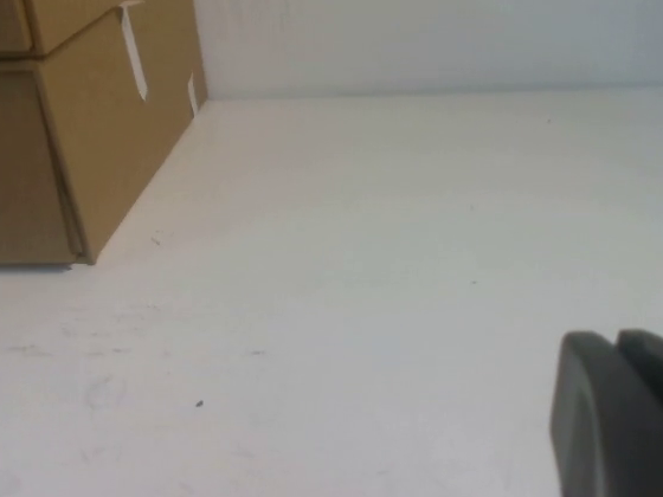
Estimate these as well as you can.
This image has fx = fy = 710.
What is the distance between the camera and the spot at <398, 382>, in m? 0.270
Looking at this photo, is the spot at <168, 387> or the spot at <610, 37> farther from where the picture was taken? spot at <610, 37>
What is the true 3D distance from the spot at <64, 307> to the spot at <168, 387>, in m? 0.078
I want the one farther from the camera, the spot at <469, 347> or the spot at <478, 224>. spot at <478, 224>
